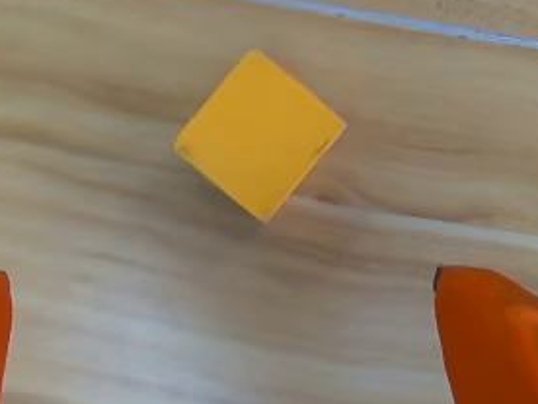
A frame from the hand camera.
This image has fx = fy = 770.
Query: In the real world, how wide is the yellow cube? Answer in a sentence.
Result: To fit around the yellow cube, the fingers should spread 0.038 m.
